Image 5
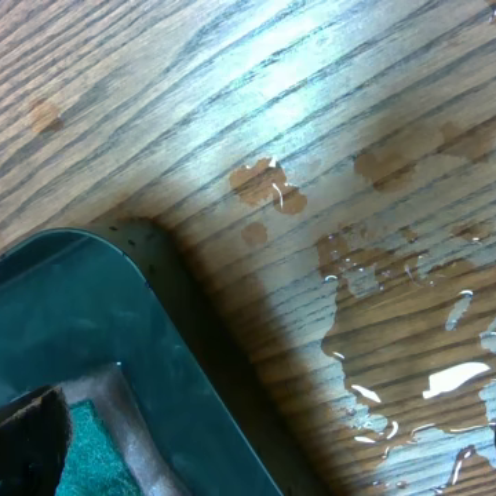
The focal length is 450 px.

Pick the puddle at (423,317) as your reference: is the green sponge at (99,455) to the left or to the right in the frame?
left
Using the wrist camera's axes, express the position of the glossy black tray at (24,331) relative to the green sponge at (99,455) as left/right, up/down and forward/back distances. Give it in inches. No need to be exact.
left by 2, up by 2, forward by 1
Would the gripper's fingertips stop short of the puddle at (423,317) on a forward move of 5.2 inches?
No
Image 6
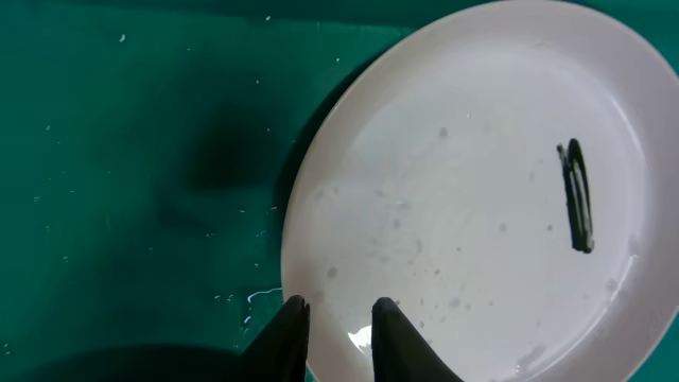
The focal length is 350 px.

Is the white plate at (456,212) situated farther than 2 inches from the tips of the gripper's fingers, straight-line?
Yes
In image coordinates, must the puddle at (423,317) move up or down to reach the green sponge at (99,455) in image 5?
down
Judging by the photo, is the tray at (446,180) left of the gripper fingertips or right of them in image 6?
right
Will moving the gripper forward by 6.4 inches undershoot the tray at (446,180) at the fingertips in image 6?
No
